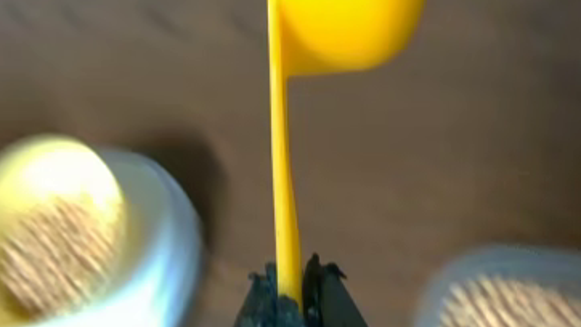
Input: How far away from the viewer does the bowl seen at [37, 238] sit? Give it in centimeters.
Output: 34.3 cm
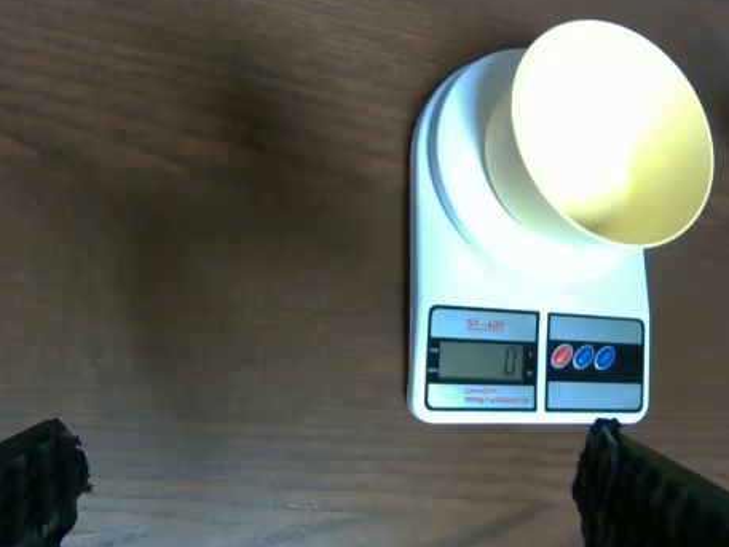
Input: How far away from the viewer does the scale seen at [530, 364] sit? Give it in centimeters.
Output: 29.4 cm
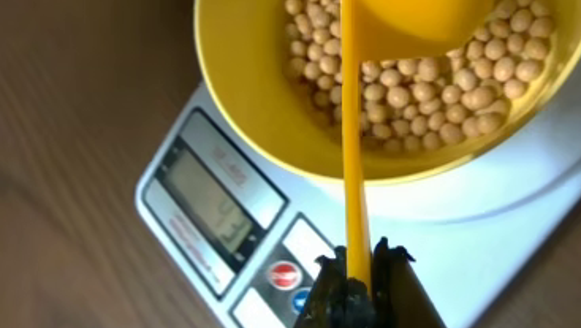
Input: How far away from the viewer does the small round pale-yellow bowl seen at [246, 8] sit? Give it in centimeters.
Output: 17.1 cm
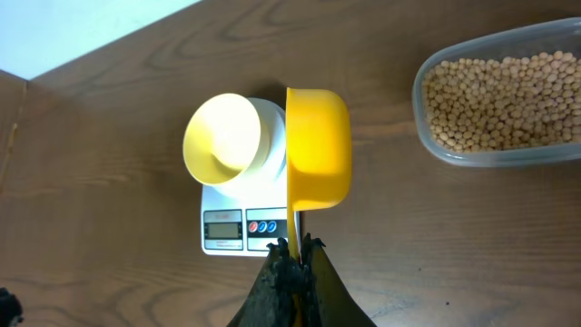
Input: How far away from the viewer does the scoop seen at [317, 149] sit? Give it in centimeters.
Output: 12.6 cm
